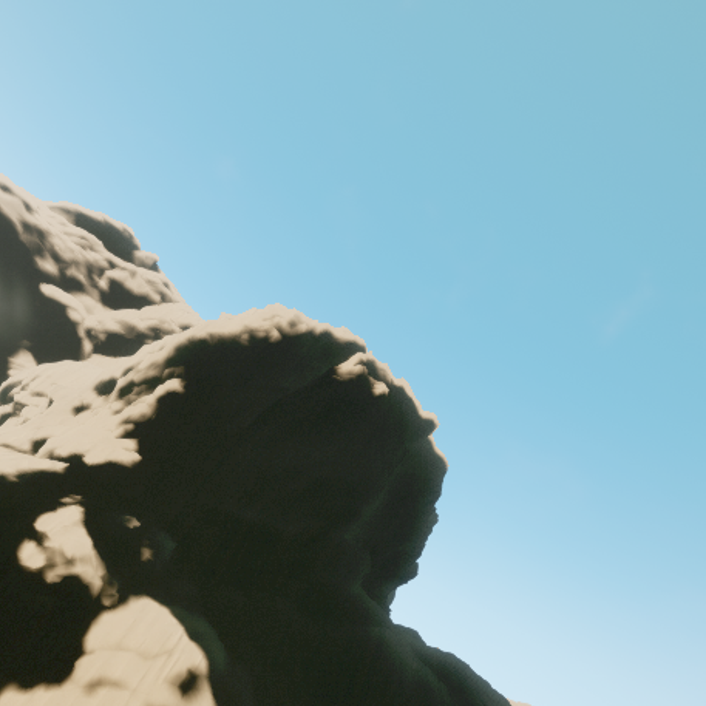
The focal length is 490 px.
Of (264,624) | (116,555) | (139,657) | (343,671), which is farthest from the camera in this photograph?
(343,671)

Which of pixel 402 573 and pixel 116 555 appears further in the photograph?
pixel 402 573

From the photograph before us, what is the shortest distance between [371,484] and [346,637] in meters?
11.7

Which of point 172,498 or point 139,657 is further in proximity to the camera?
point 172,498

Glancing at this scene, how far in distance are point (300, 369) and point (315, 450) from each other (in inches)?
251

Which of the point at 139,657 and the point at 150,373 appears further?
the point at 150,373

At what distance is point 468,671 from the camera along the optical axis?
140 feet

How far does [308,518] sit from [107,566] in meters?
16.3

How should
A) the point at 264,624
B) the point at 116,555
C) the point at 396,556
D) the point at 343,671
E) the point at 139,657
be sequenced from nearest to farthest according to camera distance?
the point at 139,657, the point at 116,555, the point at 264,624, the point at 343,671, the point at 396,556

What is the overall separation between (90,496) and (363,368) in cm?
2112

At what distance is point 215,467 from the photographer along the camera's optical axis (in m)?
35.0

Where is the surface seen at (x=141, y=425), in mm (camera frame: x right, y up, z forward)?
(-14527, -5091, 32050)

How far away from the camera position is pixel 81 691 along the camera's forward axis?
64.9 feet

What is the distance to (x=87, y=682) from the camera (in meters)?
20.1

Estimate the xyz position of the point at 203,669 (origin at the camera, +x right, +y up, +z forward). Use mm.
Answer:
(-7962, -16928, 23795)

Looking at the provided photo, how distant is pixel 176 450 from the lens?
32.9 metres

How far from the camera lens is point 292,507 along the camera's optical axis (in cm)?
3721

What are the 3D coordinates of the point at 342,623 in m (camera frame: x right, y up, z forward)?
(-0.90, -21.67, 37.18)

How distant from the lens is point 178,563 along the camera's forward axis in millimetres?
30655

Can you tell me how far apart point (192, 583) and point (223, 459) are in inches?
350

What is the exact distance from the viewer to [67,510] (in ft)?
83.2

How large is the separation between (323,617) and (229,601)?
932cm

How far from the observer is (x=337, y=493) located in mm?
37979
